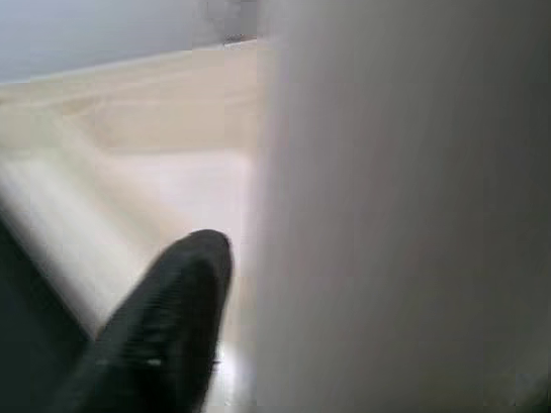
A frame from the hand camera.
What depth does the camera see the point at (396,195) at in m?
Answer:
0.049 m
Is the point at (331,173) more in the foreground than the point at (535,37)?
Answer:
Nope
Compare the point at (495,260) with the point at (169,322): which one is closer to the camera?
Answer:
The point at (495,260)
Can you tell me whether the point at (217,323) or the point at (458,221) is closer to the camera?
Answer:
The point at (458,221)
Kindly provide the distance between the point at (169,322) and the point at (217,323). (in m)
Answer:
0.015 m
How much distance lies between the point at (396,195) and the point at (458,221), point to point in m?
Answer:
0.008 m
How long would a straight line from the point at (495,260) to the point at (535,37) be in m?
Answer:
0.024 m
